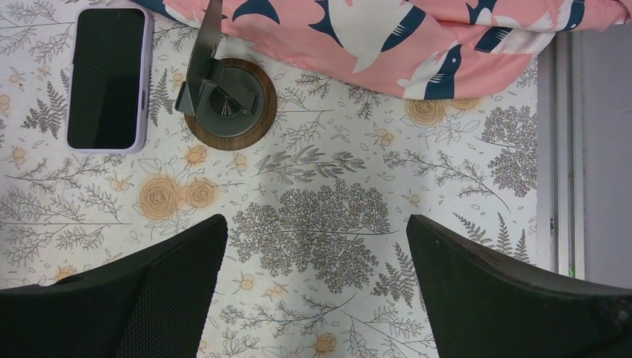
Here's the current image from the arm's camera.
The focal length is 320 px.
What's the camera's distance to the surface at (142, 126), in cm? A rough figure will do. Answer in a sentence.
Looking through the camera, the surface at (142, 126) is about 32 cm away.
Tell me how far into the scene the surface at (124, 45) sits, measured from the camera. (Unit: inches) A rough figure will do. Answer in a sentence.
The distance from the camera to the surface at (124, 45) is 13 in.
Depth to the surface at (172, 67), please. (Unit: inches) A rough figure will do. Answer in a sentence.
The surface at (172, 67) lies at roughly 13 in from the camera.
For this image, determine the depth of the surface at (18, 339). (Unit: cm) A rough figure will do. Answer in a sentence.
The surface at (18, 339) sits 5 cm from the camera.
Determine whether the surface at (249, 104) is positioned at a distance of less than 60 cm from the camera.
Yes.
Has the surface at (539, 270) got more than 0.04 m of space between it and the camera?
Yes.
